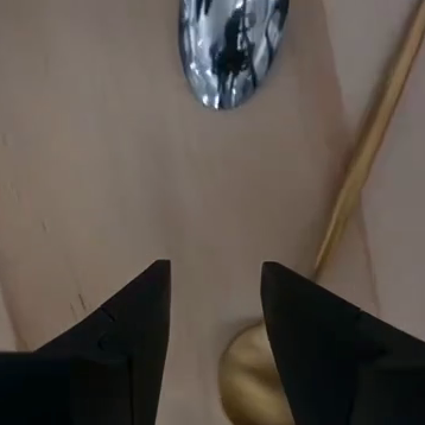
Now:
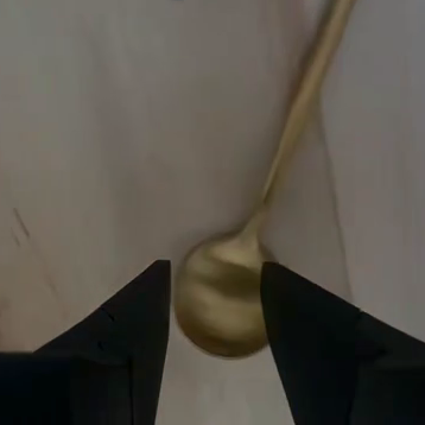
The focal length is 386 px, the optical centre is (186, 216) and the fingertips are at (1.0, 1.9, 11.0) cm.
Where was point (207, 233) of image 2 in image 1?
[249, 320]
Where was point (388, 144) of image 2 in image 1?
out of view
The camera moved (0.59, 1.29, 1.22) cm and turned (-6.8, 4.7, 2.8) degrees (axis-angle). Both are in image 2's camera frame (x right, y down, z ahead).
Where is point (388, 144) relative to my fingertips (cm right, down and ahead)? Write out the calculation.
Same point in image 1: out of view, so can't triangulate
Depth ≈ 12.8 cm
Right of the camera = (x − centre x) × depth ÷ focal length = (388 − 186) × 12.8 ÷ 386 = 6.7 cm
Down from the camera = (y − centre y) × depth ÷ focal length = (144 − 216) × 12.8 ÷ 386 = -2.4 cm
Offset = (right, down, depth) − fingertips = (6.7, -2.4, 12.8) − (1.0, 1.9, 11.0) = (5.7, -4.3, 1.8) cm
Between the fingers? no
